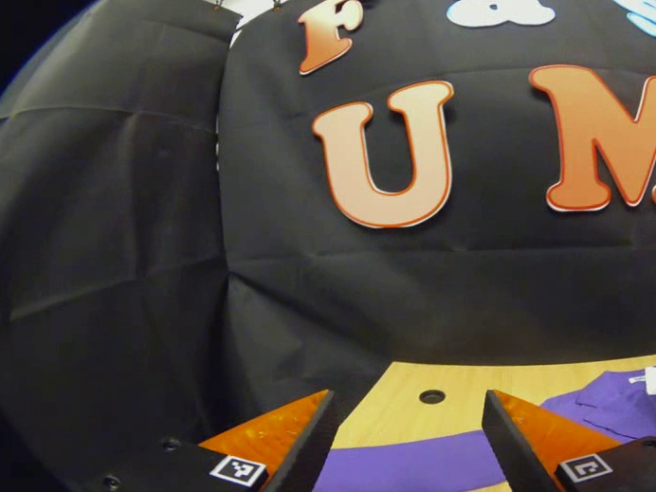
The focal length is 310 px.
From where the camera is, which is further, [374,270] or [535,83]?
[374,270]

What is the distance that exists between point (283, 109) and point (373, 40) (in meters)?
0.301

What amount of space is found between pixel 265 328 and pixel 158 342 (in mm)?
320

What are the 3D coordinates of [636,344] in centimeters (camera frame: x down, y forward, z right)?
(26.3, 39.5, 70.9)

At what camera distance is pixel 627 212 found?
344mm

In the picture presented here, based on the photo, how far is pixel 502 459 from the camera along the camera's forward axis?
0.079 metres

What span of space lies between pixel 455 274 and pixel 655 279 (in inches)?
18.03

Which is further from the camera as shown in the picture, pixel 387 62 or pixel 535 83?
pixel 387 62

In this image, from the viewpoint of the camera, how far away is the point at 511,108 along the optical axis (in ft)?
1.436

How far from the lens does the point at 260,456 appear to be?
0.080m

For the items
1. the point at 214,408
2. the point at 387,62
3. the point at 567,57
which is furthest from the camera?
the point at 214,408

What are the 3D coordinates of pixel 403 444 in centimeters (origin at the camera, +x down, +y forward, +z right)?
(37.6, 39.6, 10.3)

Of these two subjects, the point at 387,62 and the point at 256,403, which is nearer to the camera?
the point at 387,62

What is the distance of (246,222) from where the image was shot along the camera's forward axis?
2.613 feet

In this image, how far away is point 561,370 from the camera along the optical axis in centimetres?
48.8

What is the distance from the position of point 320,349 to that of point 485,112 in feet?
2.550

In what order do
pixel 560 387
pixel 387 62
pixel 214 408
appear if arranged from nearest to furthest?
pixel 560 387
pixel 387 62
pixel 214 408

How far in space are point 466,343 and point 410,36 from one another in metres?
0.838

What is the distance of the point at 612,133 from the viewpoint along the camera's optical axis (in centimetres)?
32.7

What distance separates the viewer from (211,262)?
781 mm

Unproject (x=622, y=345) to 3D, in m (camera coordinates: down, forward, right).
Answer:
(0.264, 0.418, 0.671)

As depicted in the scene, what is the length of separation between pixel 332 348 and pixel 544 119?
0.811 metres

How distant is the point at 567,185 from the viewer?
0.410m
